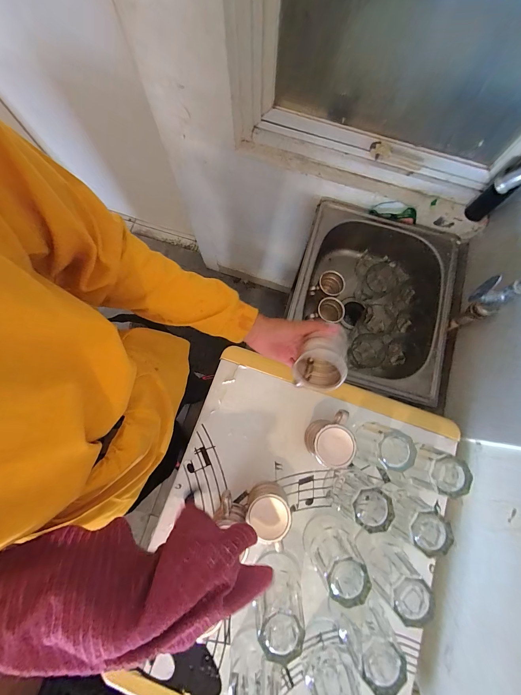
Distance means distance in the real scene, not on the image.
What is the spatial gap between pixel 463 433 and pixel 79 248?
0.725 meters

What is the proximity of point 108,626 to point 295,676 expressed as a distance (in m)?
0.450

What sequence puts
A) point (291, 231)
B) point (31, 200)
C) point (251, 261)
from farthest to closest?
point (251, 261), point (291, 231), point (31, 200)

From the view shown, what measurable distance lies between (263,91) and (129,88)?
333mm

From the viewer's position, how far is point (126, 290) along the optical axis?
363 mm

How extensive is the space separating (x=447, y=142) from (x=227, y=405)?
763 millimetres

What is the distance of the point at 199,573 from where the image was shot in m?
0.278

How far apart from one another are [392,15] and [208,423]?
0.840 meters

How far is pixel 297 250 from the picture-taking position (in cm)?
108.8

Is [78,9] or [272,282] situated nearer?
[78,9]

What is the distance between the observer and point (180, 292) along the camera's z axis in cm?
37.9

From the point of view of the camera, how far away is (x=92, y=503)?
14.39 inches

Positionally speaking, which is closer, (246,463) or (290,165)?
(246,463)

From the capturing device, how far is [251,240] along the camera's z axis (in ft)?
3.732

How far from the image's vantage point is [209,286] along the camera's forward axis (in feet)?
1.322

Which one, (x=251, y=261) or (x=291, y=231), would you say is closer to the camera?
(x=291, y=231)

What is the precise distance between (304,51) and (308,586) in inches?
41.86

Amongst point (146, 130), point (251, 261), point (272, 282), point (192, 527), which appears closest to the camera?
point (192, 527)

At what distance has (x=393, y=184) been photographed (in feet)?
2.380

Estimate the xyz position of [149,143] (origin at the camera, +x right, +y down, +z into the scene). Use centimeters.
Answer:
(-33.1, -61.0, 82.7)

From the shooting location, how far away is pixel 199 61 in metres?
0.598

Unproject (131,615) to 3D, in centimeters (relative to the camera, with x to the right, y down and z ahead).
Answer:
(-11.3, 23.5, 24.4)

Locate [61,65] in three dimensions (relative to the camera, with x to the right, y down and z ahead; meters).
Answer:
(-0.510, -0.721, 0.709)
